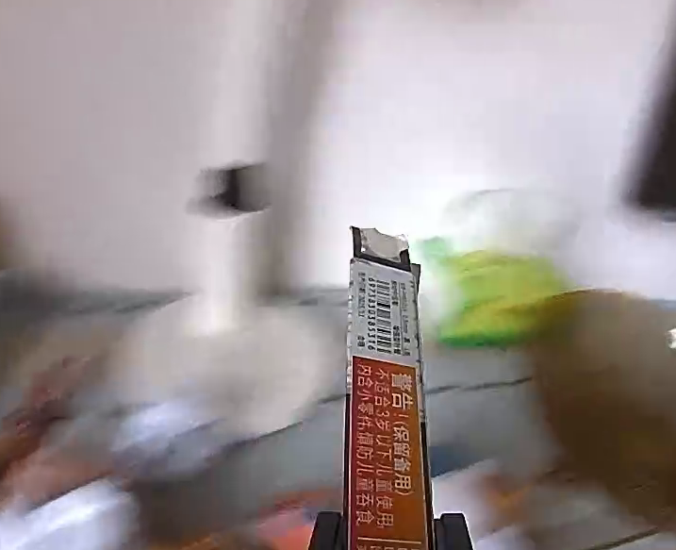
1. Estimate the real-world distance between the surface at [622, 192] and the surface at [342, 170]. Use centimeters.
Approximately 30.5 centimeters.
2. From the camera's viewpoint, is the surface at [589, 100] closer in than the surface at [437, 409]? Write 1 for yes and 0 for no.
0
3. Please determine how far apart the surface at [437, 409] and the surface at [134, 375] are. Use centimeters.
Approximately 22.2 centimeters.
4. Based on this photo, what's the distance between the surface at [653, 432] and the surface at [181, 72] (centimeters)?
Approximately 44.9 centimeters.
